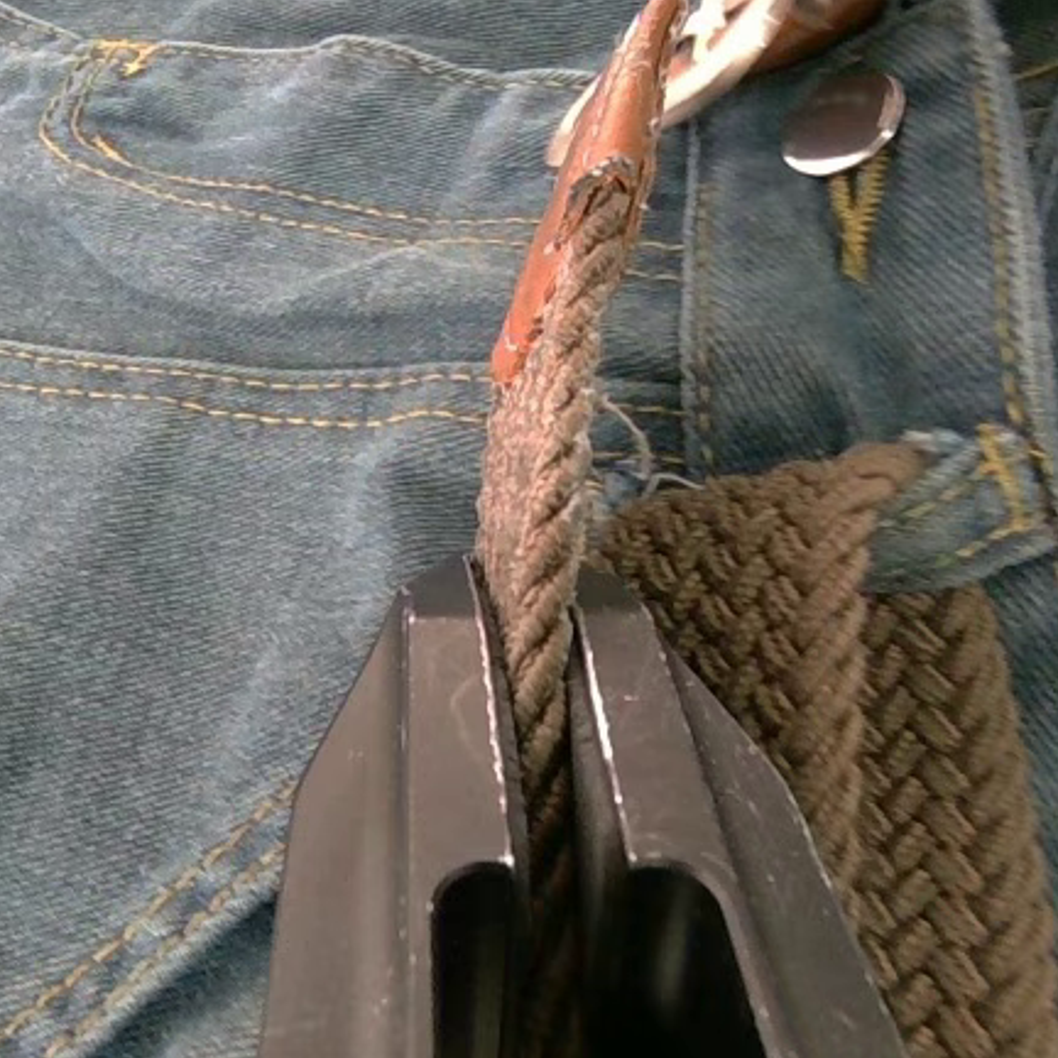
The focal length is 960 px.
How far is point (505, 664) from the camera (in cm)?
7.4
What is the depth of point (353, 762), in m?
0.067
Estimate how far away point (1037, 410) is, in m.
0.100
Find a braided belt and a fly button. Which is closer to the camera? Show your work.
Braided belt: at (537, 471), depth ≈ 7.9 cm
Fly button: at (843, 121), depth ≈ 12.9 cm
Comparison: 7.9 < 12.9
Closer: braided belt
